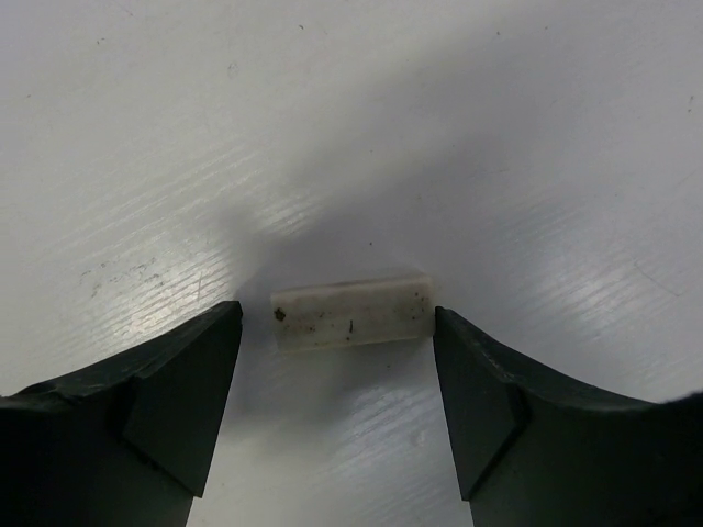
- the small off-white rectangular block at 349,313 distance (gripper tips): 1.0 centimetres
